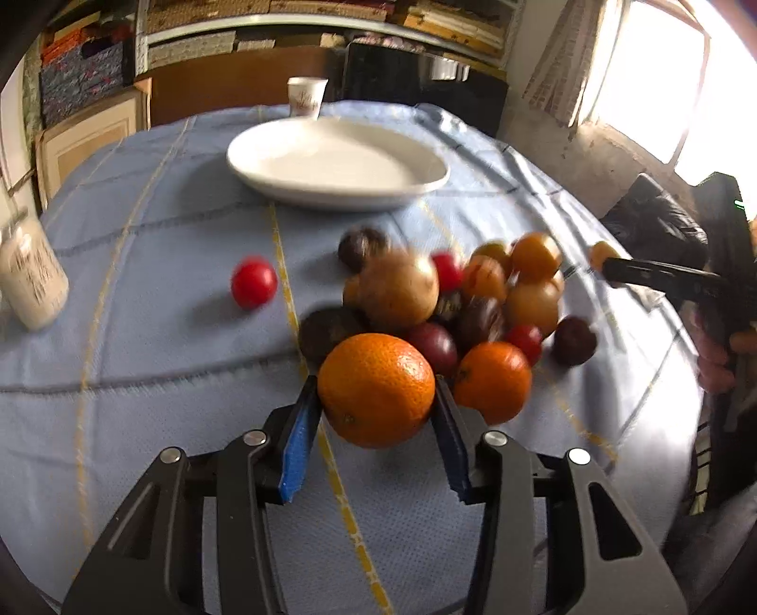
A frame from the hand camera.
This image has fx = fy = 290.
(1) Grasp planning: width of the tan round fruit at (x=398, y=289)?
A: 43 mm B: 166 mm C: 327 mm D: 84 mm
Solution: A
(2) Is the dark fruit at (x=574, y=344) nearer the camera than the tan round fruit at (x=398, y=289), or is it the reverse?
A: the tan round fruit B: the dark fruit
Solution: A
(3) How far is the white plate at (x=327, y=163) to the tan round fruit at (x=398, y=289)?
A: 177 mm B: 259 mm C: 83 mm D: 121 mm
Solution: B
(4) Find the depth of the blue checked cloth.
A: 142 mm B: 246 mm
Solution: A
